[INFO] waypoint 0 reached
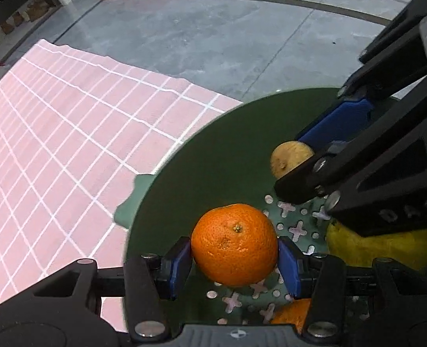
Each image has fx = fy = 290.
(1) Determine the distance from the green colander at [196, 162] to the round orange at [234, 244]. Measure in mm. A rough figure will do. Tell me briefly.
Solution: Looks like 47 mm.
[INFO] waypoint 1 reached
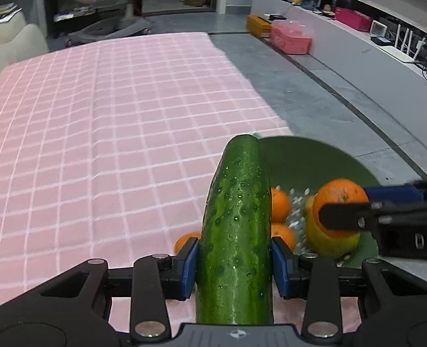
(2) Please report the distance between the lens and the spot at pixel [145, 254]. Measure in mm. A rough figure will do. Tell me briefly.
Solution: I'd estimate 318 mm.
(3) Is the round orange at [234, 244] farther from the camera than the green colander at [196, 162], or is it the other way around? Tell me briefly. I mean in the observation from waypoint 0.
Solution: It would be the green colander.
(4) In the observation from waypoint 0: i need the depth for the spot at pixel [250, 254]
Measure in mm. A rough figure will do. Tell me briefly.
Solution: Roughly 120 mm.
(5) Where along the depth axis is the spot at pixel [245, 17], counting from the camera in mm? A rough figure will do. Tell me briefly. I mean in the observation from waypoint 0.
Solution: Somewhere near 1035 mm.
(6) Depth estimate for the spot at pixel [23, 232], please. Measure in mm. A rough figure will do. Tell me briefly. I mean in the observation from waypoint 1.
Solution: Depth: 323 mm.
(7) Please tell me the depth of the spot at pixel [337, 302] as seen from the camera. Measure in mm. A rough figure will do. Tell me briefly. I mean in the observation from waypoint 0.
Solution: Close to 68 mm.
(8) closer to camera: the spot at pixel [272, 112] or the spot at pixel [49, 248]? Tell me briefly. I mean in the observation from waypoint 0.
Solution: The spot at pixel [272, 112], it seems.
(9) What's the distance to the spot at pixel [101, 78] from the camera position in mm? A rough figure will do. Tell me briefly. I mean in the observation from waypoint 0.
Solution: Roughly 360 mm.
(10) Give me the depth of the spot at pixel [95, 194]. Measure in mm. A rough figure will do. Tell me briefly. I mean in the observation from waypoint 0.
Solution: The camera is 260 mm from the spot at pixel [95, 194].
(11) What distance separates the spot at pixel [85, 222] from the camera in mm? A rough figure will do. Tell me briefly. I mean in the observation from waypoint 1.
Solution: The camera is 343 mm from the spot at pixel [85, 222].
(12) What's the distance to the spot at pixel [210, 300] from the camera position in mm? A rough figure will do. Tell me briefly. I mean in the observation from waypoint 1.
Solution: Somewhere near 112 mm.
